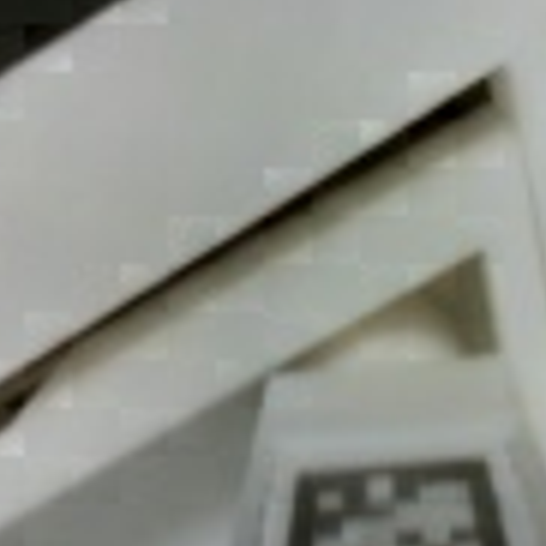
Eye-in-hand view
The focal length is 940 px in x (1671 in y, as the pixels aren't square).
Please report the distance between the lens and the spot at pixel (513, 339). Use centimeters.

Its depth is about 11.7 cm.

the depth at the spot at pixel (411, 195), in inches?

Close to 4.6 in.

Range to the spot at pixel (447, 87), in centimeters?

It's roughly 11.5 cm from the lens.

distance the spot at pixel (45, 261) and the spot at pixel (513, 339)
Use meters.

That's roughly 0.059 m.

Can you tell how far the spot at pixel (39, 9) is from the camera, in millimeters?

The depth is 148 mm.

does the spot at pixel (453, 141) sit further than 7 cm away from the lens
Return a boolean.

true

